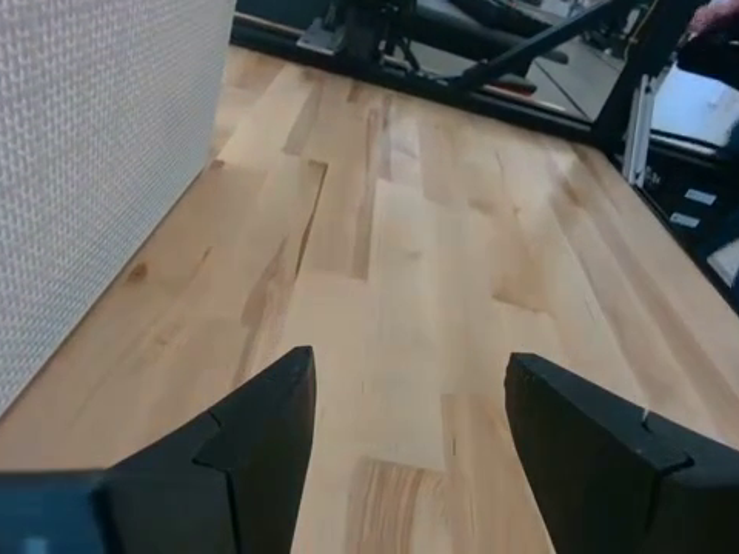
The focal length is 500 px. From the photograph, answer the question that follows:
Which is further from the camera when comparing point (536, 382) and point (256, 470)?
point (536, 382)

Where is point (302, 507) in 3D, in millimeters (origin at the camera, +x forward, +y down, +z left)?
(173, 81, 24)

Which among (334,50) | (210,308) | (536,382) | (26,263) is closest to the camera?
(536,382)

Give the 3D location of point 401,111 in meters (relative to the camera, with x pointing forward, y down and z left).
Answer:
(0.444, -0.147, -0.028)

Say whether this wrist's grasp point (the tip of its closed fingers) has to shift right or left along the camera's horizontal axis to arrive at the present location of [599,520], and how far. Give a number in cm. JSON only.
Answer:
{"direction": "right", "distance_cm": 2.4}

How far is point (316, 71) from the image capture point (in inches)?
18.49

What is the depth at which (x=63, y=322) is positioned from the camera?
196 millimetres

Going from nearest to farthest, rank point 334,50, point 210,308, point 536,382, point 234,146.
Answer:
point 536,382 < point 210,308 < point 234,146 < point 334,50

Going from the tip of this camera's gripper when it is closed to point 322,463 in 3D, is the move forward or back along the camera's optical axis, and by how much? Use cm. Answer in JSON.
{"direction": "forward", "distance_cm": 7.7}

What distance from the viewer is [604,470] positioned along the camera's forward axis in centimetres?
6.9

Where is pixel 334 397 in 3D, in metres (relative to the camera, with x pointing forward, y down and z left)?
(0.209, 0.051, 0.015)

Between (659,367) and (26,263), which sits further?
(659,367)

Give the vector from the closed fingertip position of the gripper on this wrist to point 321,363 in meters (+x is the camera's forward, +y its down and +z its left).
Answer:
(0.111, 0.018, 0.031)

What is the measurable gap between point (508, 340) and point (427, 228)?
0.310 ft

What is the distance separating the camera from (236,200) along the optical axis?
11.46 inches

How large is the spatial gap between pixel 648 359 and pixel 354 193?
0.20m

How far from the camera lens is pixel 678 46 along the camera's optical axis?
0.61 metres

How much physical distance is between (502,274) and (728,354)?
0.14 meters

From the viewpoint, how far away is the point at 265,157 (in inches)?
13.08

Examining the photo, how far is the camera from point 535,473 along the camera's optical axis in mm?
91

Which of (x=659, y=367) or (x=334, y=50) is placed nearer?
(x=659, y=367)

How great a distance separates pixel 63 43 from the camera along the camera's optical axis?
0.15 meters

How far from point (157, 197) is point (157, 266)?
1.49 inches

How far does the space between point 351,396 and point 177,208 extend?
147 millimetres

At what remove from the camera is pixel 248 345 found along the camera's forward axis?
218mm

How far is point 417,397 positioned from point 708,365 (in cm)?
17.5

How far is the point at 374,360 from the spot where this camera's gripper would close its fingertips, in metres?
0.12
